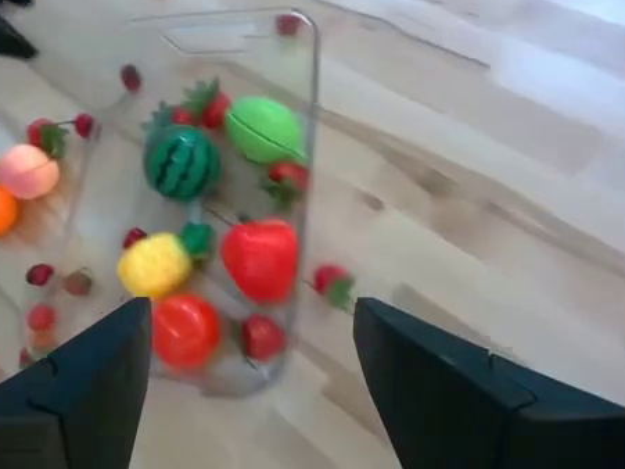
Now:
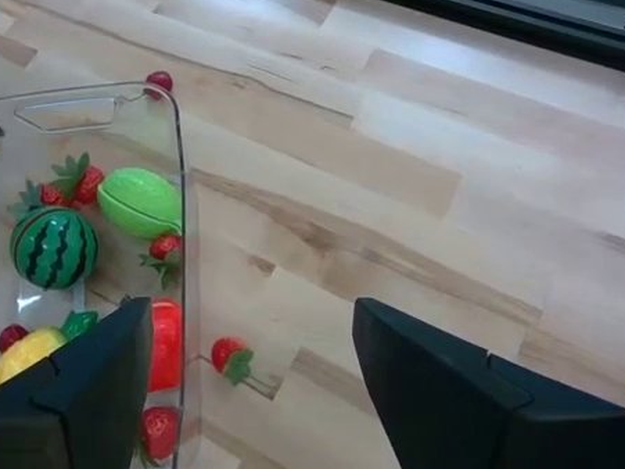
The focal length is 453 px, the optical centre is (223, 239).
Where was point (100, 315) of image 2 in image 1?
[212, 230]
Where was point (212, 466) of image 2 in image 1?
[303, 377]
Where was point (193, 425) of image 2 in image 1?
[290, 337]
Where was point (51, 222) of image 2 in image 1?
[181, 138]
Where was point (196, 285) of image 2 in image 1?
[305, 214]
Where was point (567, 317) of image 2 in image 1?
out of view
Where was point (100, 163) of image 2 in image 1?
[229, 89]
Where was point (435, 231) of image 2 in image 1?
[564, 188]
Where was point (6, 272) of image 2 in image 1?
[133, 182]
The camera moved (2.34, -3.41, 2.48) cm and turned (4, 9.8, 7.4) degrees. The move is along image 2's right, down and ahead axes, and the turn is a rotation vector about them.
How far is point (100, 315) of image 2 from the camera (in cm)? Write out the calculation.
Same point in image 1: (212, 230)
Lens distortion: small
Corrected for the turn = (212, 230) rotated by (-4, -9.8, -7.4) degrees = (134, 268)
Disparity in y = 268 - 315 = -47 px
Pixels from centre = 268 - 239 = 29 px
Depth = (focal length × move down - pixels from centre × move ahead) / disparity = (453 × (-3.41) - 29 × 2.48) / (-47) = (-1544.73 - 71.92) / (-47) = -1616.65 / (-47) = 34.4 cm
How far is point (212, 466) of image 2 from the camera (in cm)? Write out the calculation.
Same point in image 1: (303, 377)
Lens distortion: small
Corrected for the turn = (303, 377) rotated by (-4, -9.8, -7.4) degrees = (245, 403)
Disparity in y = 403 - 466 = -63 px
Pixels from centre = 403 - 239 = 164 px
Depth = (focal length × move down - pixels from centre × move ahead) / disparity = (453 × (-3.41) - 164 × 2.48) / (-63) = (-1544.73 - 406.72) / (-63) = -1951.45 / (-63) = 31.0 cm
